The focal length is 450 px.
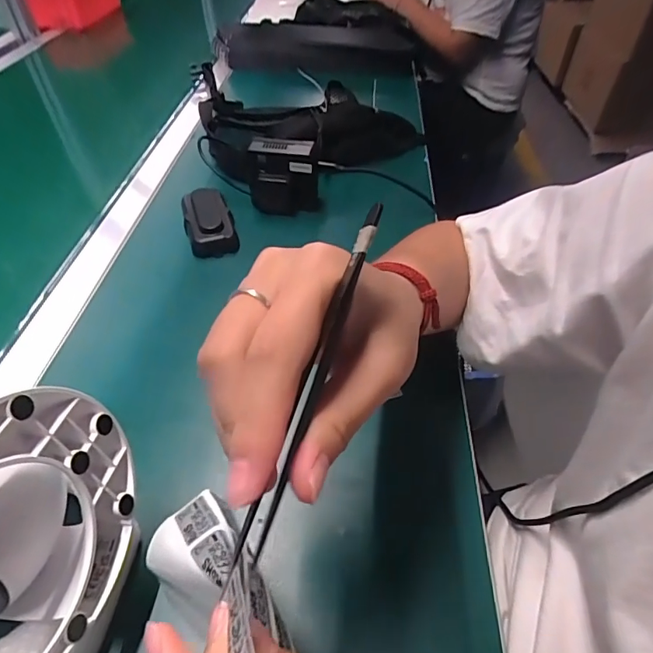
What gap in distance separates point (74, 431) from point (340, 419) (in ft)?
0.487

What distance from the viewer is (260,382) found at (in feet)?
0.437

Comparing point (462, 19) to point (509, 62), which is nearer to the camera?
point (462, 19)

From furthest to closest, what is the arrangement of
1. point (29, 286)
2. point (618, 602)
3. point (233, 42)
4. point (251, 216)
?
point (29, 286) → point (233, 42) → point (251, 216) → point (618, 602)

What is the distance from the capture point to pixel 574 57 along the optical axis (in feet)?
7.420

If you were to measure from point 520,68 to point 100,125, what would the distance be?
1.133 metres

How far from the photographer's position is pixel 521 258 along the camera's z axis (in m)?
0.295

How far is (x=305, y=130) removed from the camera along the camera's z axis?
588mm

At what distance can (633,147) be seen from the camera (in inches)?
76.28

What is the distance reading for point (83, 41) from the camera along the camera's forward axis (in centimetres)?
111.4

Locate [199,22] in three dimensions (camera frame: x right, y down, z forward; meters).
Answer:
(-0.496, -1.187, 1.772)

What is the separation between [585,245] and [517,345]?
0.246 feet

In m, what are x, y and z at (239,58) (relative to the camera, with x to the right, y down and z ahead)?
(-0.170, -0.521, 0.885)

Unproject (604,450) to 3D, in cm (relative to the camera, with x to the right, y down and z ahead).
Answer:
(16.6, 7.4, 27.2)

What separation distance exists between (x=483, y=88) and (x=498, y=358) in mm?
1126

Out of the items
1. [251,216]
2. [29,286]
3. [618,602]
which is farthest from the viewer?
[29,286]

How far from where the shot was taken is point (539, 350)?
0.930ft

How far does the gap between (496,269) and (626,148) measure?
215.9 cm

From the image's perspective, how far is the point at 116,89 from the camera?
119.4 cm

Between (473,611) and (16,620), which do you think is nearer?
(16,620)

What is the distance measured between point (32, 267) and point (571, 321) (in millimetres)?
1529

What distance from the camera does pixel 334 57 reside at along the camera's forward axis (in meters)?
0.837

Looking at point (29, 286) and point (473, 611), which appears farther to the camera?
point (29, 286)
